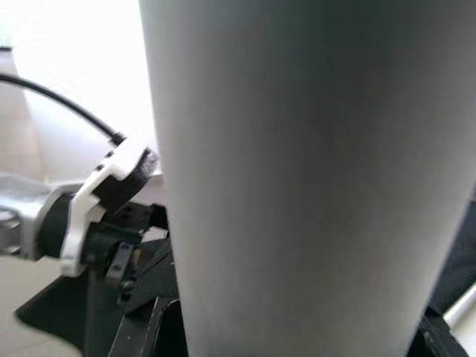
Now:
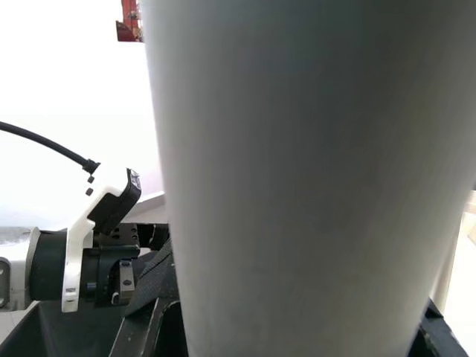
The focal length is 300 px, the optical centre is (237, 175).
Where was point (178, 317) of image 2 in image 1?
on the gripper
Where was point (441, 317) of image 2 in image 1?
on the gripper
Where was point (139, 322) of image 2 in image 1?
on the gripper
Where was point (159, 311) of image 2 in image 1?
on the gripper
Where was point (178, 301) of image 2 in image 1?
on the gripper
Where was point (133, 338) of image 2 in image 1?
on the gripper
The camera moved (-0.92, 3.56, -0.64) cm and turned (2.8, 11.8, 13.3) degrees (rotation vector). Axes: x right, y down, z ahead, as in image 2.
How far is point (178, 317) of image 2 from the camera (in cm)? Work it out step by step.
Match in image 1: it moves with the camera, so can't triangulate
Depth ≈ 6.5 cm
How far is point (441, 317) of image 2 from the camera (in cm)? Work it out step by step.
Match in image 1: it moves with the camera, so can't triangulate
Depth ≈ 6.7 cm
